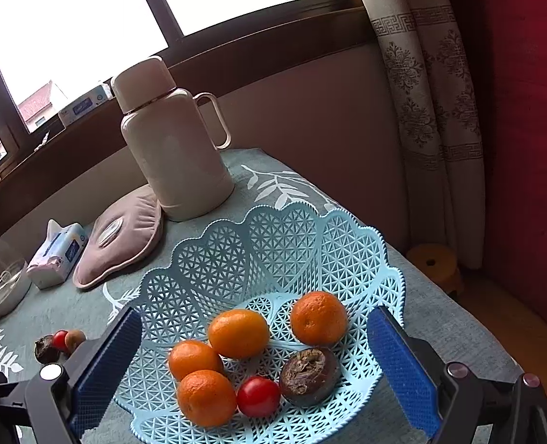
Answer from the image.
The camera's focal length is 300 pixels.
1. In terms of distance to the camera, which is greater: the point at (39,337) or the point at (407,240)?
The more distant is the point at (407,240).
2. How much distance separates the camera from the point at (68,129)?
Roughly 0.532 metres from the viewpoint.
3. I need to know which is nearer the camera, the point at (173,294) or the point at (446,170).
The point at (173,294) is closer.
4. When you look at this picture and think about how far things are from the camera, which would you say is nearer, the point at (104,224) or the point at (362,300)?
The point at (362,300) is nearer.
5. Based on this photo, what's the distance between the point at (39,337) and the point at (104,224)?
Estimated: 0.223 metres.
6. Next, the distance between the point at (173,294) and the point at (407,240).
I'd say 1.037 metres.
